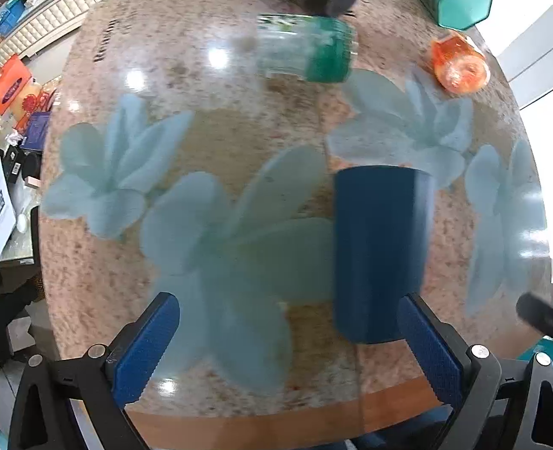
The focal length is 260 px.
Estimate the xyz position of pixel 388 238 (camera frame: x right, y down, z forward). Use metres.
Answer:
(0.064, 0.008, 0.141)

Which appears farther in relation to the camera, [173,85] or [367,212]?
[173,85]

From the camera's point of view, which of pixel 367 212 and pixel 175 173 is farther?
pixel 175 173

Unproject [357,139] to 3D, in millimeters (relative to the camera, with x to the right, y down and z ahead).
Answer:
(73, -77, 220)

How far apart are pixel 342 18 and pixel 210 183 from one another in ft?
0.82

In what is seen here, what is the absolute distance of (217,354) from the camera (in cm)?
20.4

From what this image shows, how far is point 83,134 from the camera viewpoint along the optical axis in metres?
0.22

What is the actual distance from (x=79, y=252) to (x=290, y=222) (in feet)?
0.70

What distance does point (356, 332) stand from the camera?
6.03 inches

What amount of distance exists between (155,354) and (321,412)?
0.635 feet

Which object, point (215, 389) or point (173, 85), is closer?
point (215, 389)

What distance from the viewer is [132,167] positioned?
0.709ft

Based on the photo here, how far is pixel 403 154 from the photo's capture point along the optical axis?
8.67 inches

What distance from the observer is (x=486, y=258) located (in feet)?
0.70

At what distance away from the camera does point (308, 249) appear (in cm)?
21.2

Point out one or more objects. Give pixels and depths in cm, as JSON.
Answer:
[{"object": "green lid", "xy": [332, 50], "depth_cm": 16.9}, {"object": "dark blue cup", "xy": [377, 252], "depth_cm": 14.3}, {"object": "round flower-patterned table", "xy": [195, 141], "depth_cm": 21.9}, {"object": "orange cup", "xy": [461, 62], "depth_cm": 17.9}]

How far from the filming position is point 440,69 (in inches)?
7.95

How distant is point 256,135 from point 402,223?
0.14m
